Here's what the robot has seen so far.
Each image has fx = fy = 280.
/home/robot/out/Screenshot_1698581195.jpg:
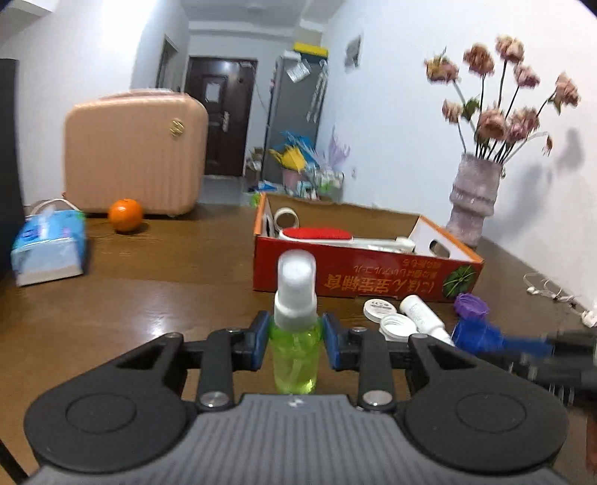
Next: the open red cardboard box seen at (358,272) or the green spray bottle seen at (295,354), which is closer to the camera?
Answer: green spray bottle
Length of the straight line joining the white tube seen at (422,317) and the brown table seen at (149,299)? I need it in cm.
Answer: 30.9
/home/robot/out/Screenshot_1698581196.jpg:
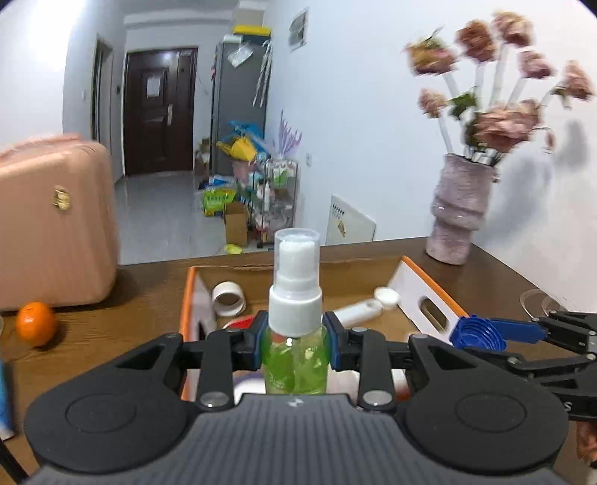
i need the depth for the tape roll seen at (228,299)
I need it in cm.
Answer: 37.0
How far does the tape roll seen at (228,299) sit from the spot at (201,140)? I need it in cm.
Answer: 413.4
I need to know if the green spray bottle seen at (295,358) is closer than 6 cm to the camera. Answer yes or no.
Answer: No.
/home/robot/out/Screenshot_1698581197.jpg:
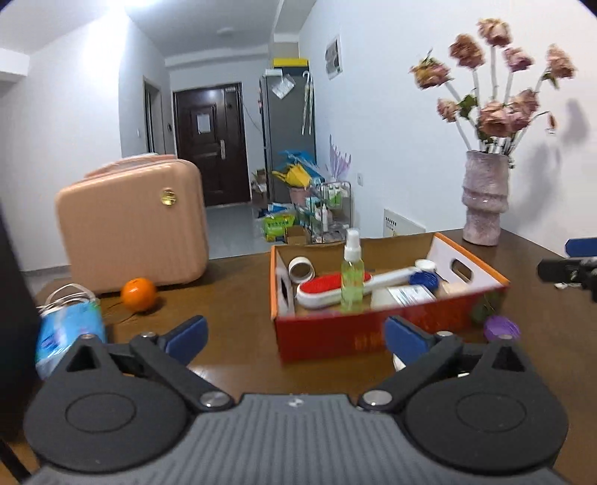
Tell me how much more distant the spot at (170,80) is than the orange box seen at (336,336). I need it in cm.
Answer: 340.9
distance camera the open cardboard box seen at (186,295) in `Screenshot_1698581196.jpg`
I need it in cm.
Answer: 29.5
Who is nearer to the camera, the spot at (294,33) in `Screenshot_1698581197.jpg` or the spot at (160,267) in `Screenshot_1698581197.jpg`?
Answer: spot at (160,267) in `Screenshot_1698581197.jpg`
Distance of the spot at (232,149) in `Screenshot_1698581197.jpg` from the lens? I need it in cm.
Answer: 442.3
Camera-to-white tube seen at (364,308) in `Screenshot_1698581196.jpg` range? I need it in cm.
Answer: 38.6
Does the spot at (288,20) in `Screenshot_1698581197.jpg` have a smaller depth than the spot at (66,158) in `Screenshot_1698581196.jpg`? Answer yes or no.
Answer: No.
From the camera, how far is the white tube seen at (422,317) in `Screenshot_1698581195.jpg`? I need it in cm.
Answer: 28.6
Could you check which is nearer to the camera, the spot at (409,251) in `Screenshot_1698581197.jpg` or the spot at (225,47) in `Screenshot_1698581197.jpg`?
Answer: spot at (409,251) in `Screenshot_1698581197.jpg`
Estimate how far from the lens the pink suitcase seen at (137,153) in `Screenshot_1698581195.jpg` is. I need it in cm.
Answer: 43.2
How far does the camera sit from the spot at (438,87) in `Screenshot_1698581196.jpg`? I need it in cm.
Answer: 75.8
